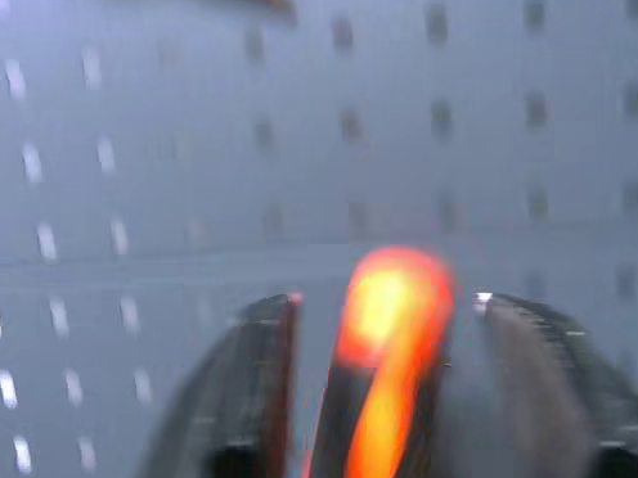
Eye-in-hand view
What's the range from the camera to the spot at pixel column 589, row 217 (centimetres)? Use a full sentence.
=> Relative to the camera, the spot at pixel column 589, row 217 sits at a depth of 15.1 centimetres.
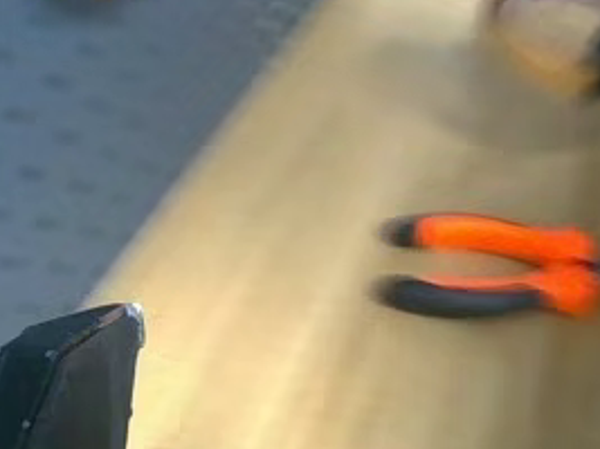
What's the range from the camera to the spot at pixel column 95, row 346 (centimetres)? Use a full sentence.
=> Relative to the camera, the spot at pixel column 95, row 346 sits at a depth of 9.1 centimetres.
